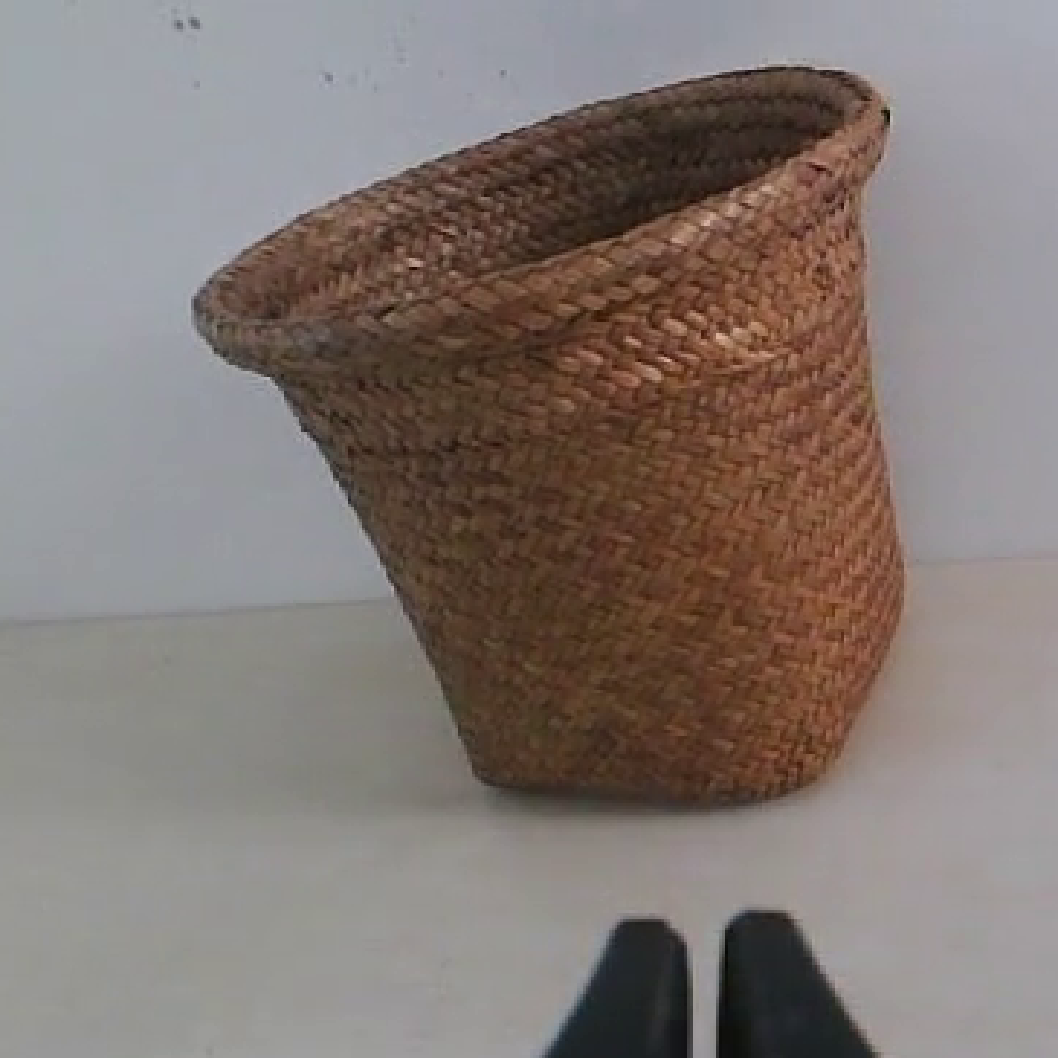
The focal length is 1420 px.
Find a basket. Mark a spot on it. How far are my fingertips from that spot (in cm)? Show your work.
Where the fingertips would meet: pixel (699, 1017), depth ~ 12.0 cm
Basket: pixel (592, 439), depth ~ 46.6 cm
Ahead = object depth - fingertip depth = 46.6 - 12.0 = 34.6 cm
Right of the fingertips ~ -3.6 cm
Down from the fingertips ~ -9.7 cm
Straight-line distance = sqrt(ahead**2 + right**2 + down**2) = sqrt(34.6**2 + (-3.6)**2 + (-9.7)**2) = 36.1 cm
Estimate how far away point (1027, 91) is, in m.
0.572
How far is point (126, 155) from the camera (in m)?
0.731
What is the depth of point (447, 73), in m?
0.654
